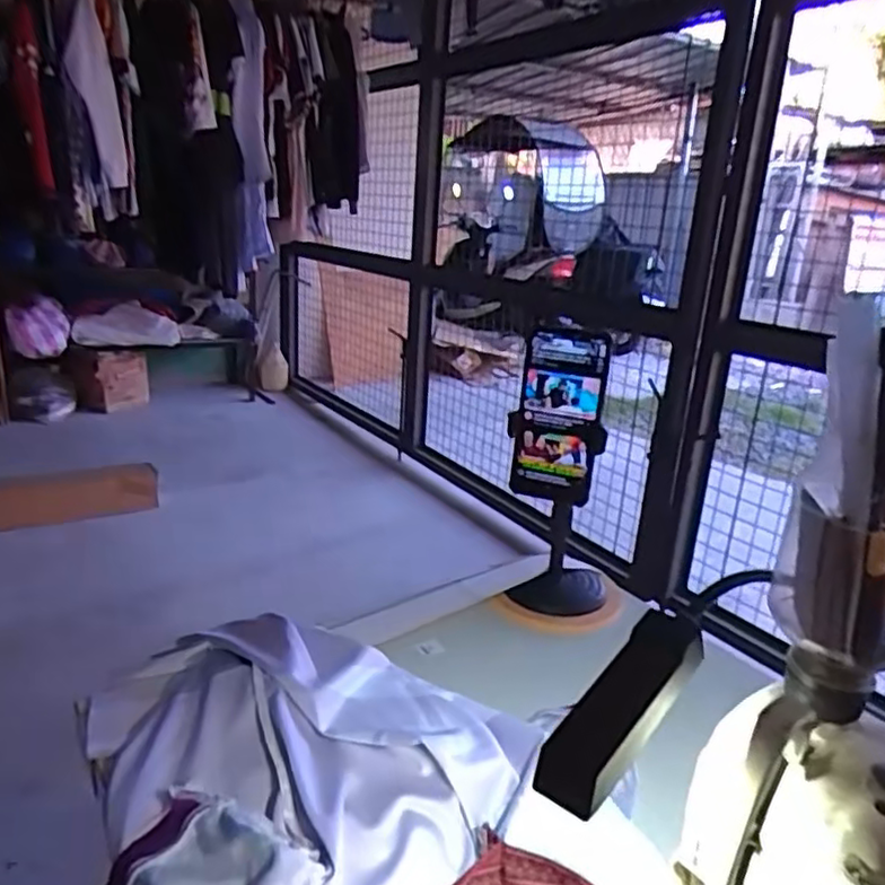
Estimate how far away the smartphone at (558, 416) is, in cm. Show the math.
Edges: (571, 328), (547, 500)
Real span across the view ≈ 16.9 cm
Apparent span = sqrt((571 - 547)^2 + (500 - 328)^2) = 174 px
Focal length ≈ 720 px
Distance from the camera = focal length * real span / apparent span = 720 * 16.9 / 174 = 69.9 cm
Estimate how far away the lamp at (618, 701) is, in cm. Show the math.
Edges: (685, 617), (554, 802)
Real span across the view ≈ 8.2 cm
Apparent span = sqrt((685 - 554)^2 + (802 - 617)^2) = 227 px
Distance from the camera = focal length * real span / apparent span = 720 * 8.2 / 227 = 26.0 cm
